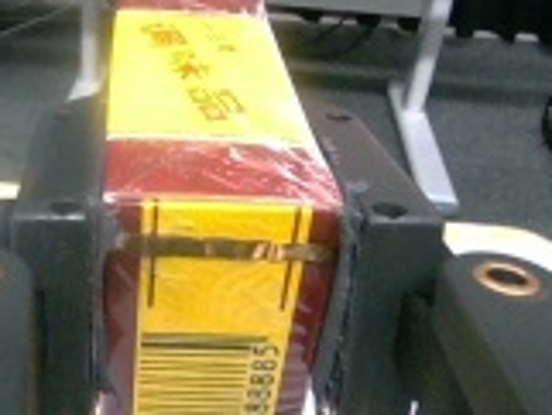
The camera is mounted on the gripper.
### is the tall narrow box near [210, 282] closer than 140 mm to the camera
yes

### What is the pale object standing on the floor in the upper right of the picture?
It is a pale metal leg of a piece of furniture, such as a table.

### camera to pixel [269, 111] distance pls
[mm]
80

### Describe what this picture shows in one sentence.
A robot gripper's black jaws hold a plastic-wrapped red and yellow box with a barcode, above a dark grey floor with pale metal legs in the background.

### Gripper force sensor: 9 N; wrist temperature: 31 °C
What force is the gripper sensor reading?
The gripper force sensor reads 9 N.

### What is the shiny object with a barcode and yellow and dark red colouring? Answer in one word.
Box

